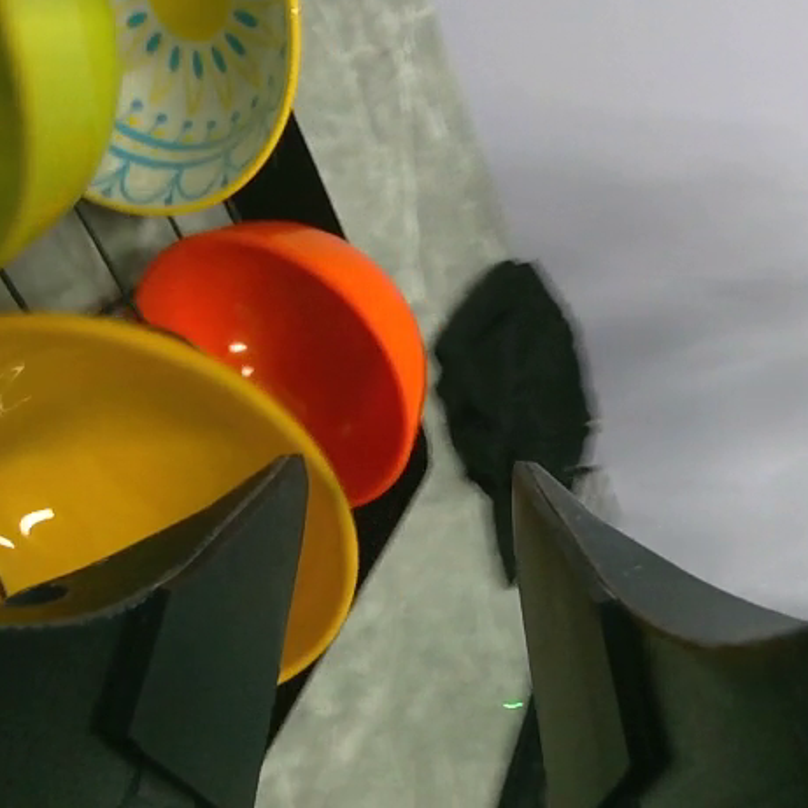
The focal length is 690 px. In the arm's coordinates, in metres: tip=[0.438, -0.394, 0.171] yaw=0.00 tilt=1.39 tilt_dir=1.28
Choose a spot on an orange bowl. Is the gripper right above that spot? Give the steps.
Orange bowl: at (35, 493)
Going straight down, the gripper lands at: (130, 508)
Gap right in the image ≈ -0.018 m
Gap up in the image ≈ 0.003 m
Image right, in the arm's axes = (cos(yaw), sin(yaw)) = (cos(0.00), sin(0.00)) = (1.000, 0.000)
Image up, in the arm's axes = (-sin(yaw), cos(yaw)) = (0.000, 1.000)
Move = gap right * image right + gap up * image up = -0.018 * (1.000, 0.000) + 0.003 * (0.000, 1.000) = (-0.018, 0.003) m
New position = tip + move = (0.438, -0.394) + (-0.018, 0.003) = (0.420, -0.391) m
Distance to move = sqrt((-0.018)^2 + 0.003^2) = 0.018 m
Lined up (within 0.02 m)? 0.018 < 0.02, so yes
